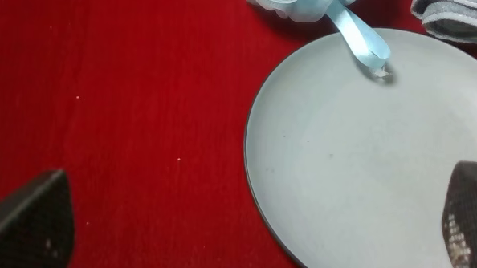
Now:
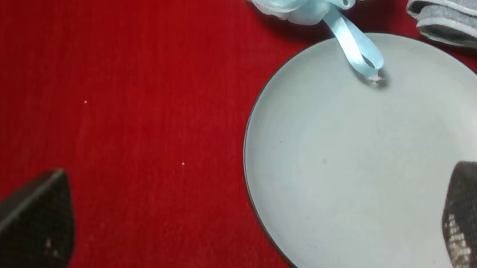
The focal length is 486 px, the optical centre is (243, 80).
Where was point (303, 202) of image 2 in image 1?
[309, 198]
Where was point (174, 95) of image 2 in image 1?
[171, 91]
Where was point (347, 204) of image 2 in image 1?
[356, 201]
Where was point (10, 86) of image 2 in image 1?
[0, 82]
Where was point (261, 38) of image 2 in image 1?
[262, 37]
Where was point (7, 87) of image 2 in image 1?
out of view
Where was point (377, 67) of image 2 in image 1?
[383, 58]
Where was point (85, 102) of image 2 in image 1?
[77, 98]
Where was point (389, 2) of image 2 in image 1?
[393, 5]
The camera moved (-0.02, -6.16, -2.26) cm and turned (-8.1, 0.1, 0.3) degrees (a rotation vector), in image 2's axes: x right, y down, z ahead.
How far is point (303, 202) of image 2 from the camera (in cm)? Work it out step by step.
Match in image 1: (309, 198)
Lens distortion: small
With the camera's turn undone = (309, 198) rotated by (8.1, -0.1, -0.3) degrees = (307, 127)
Parallax in y = 127 - 202 = -75 px
Pixels from centre = 127 - 80 = 47 px
Depth = (focal length * move down - pixels from centre * move ahead) / parallax = (486 * (-6.16) - 47 * (-2.26)) / (-75) = (-2993.76 - (-106.22)) / (-75) = -2887.54 / (-75) = 38.5 cm
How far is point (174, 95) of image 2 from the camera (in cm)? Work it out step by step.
Match in image 1: (171, 91)
Lens distortion: small
With the camera's turn undone = (171, 91) rotated by (8.1, -0.1, -0.3) degrees = (170, 22)
Parallax in y = 22 - 95 = -73 px
Pixels from centre = 22 - 80 = -58 px
Depth = (focal length * move down - pixels from centre * move ahead) / parallax = (486 * (-6.16) - (-58) * (-2.26)) / (-73) = (-2993.76 - 131.08) / (-73) = -3124.84 / (-73) = 42.8 cm
